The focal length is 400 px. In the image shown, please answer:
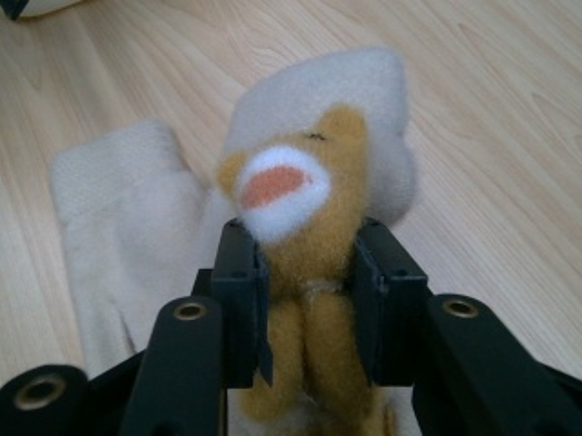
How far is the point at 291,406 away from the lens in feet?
0.282

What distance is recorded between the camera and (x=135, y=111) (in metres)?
0.262

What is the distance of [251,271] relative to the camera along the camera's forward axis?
7.5 cm

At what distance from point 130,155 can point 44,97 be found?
98mm

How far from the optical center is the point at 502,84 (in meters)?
0.281

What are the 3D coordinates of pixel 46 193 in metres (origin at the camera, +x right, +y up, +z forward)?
(-0.152, 0.015, 0.236)

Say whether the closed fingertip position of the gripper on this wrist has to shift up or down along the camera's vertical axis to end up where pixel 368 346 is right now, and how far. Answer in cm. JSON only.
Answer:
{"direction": "down", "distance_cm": 1.9}

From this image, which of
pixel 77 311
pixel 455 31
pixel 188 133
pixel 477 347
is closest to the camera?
pixel 477 347

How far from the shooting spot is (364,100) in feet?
0.358

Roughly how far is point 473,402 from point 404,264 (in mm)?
29

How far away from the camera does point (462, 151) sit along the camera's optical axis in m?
0.258

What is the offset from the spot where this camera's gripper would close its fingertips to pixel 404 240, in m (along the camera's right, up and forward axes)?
(0.063, -0.007, 0.119)

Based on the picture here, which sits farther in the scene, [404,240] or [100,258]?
[404,240]

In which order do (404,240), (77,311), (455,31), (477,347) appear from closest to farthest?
(477,347) < (77,311) < (404,240) < (455,31)

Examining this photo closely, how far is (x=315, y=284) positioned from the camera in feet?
0.286

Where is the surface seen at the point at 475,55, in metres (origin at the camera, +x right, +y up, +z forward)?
(0.132, 0.117, 0.291)

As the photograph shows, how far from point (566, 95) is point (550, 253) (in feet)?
0.395

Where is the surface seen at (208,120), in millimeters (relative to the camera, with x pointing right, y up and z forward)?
(-55, 65, 261)

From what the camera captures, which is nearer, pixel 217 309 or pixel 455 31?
pixel 217 309

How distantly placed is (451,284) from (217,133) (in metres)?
0.168

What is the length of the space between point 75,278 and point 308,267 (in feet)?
0.573

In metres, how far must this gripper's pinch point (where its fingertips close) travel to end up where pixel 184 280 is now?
0.099

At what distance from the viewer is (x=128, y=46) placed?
11.24 inches

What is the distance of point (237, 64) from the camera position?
281 millimetres

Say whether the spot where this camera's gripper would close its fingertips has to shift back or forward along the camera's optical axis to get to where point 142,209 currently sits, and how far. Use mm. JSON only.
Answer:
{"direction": "forward", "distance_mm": 91}

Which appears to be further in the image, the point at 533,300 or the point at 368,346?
the point at 533,300

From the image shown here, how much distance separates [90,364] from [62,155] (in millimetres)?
125
